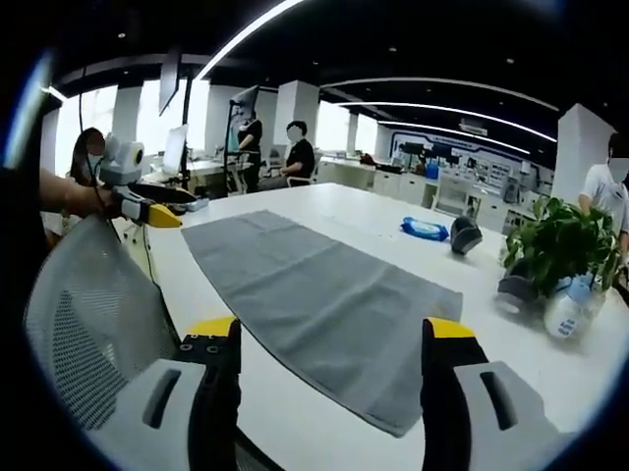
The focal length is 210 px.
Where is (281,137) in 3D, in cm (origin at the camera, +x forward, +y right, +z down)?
(439.4, -103.5, -209.2)

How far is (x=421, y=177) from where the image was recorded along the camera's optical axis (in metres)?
3.178

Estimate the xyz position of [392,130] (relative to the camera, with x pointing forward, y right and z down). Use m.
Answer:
(6.125, 2.205, -3.285)

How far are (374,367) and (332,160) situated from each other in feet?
12.509

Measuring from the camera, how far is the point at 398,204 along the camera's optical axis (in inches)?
42.08

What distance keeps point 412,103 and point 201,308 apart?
612.2 centimetres

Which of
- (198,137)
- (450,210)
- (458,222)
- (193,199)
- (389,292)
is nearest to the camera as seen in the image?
(193,199)

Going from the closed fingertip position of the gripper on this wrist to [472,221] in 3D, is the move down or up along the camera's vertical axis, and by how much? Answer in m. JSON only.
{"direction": "up", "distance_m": 0.080}

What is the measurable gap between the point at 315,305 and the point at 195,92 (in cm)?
511.0

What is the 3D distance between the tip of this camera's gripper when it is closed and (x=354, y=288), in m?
0.264

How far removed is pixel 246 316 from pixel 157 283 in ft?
0.711

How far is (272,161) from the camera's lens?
409.7 centimetres

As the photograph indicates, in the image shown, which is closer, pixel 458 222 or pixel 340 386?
pixel 340 386

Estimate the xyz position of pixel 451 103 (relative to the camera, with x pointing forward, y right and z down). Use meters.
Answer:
(3.732, 3.082, -3.082)

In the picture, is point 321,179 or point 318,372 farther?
point 321,179

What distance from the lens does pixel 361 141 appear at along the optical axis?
19.920ft

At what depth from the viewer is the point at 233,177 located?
229.7 cm

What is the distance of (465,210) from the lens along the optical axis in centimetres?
231.0

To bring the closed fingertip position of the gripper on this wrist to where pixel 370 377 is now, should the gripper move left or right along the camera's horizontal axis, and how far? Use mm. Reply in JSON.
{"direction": "right", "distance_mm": 44}

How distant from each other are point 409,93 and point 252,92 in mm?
4222

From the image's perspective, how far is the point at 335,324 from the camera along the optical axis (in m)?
0.296

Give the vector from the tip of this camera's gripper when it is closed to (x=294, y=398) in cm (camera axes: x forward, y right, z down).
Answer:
(4.7, -4.8, 13.9)

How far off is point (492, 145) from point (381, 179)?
502.5 centimetres

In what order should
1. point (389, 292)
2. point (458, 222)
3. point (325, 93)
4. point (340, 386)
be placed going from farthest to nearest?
1. point (325, 93)
2. point (458, 222)
3. point (389, 292)
4. point (340, 386)

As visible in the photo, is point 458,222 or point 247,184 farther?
point 247,184

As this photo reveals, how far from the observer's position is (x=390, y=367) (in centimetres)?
22.2

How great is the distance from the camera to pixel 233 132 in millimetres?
1835
